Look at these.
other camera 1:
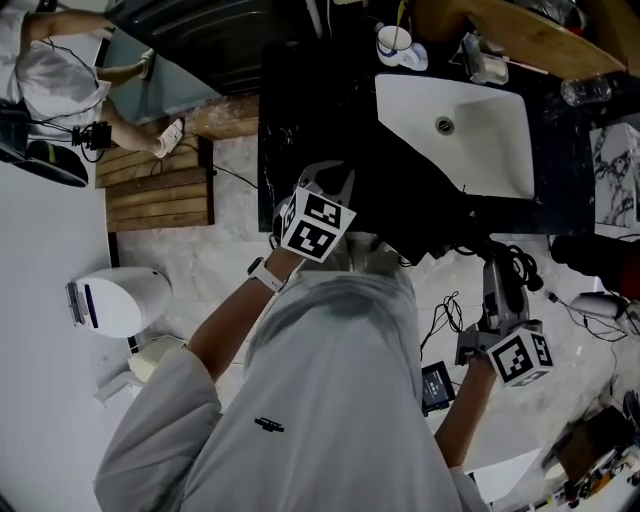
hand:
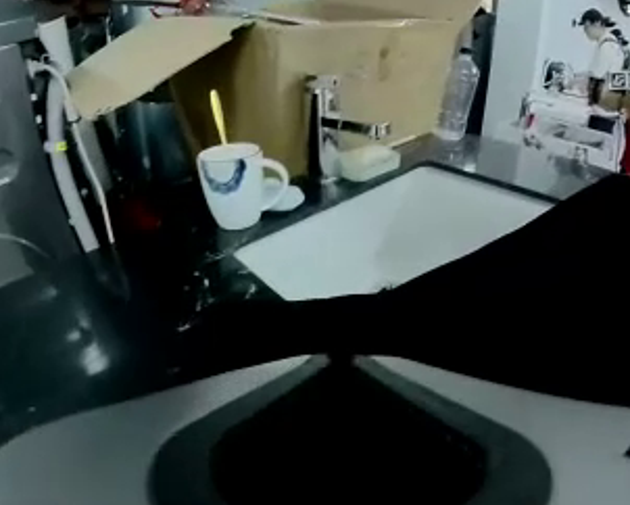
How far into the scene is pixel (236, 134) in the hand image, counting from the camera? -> Roughly 53.4 centimeters
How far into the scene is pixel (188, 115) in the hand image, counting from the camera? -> Roughly 70.1 centimeters
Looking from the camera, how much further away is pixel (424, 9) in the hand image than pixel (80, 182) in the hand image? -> Roughly 19.8 centimeters
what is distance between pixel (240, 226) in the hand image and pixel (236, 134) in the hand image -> Roughly 22.5 centimeters
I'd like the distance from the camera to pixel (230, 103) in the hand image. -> Roughly 49.9 centimeters
